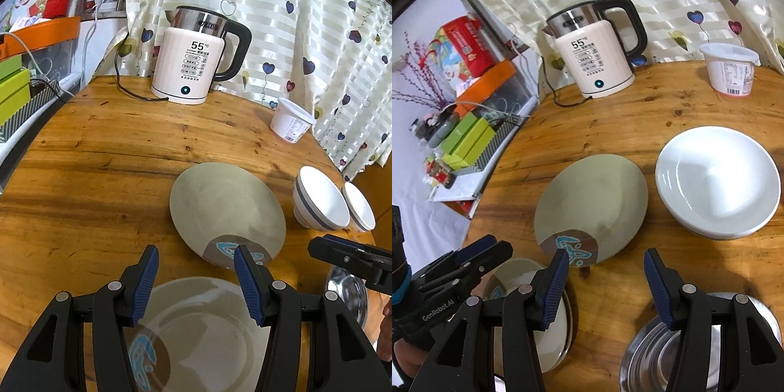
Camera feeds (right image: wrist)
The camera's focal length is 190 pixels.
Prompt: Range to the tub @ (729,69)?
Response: The tub @ (729,69) sits about 184 millimetres away.

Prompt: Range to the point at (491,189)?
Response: The point at (491,189) sits about 395 millimetres away.

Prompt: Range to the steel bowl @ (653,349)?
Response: The steel bowl @ (653,349) sits about 101 millimetres away.

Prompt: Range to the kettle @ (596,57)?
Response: The kettle @ (596,57) sits about 310 millimetres away.

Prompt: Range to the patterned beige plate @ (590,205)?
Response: The patterned beige plate @ (590,205) sits about 226 millimetres away.

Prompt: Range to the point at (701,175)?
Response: The point at (701,175) sits about 152 millimetres away.

